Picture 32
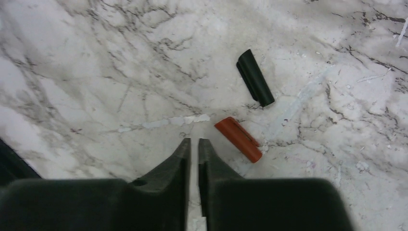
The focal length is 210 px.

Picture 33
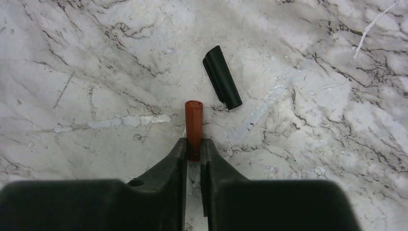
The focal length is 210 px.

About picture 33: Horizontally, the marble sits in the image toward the left.
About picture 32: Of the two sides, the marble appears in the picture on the left.
